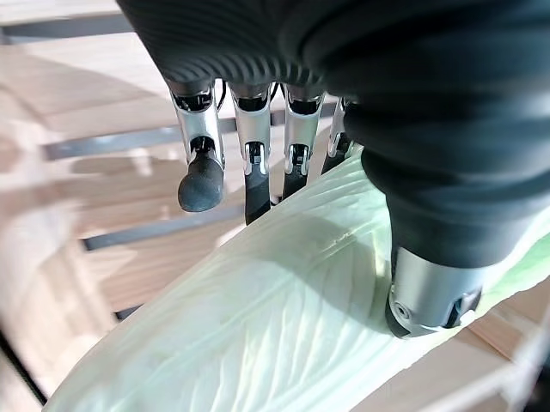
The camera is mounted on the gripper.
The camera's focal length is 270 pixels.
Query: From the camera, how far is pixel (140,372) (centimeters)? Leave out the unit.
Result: 11.7
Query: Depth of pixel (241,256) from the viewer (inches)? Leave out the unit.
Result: 5.1
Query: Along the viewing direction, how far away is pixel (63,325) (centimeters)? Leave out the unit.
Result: 22.4
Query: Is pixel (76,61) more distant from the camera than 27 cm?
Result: No.
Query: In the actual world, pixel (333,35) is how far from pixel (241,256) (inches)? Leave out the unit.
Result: 3.9
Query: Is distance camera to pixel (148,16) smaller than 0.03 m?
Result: No.
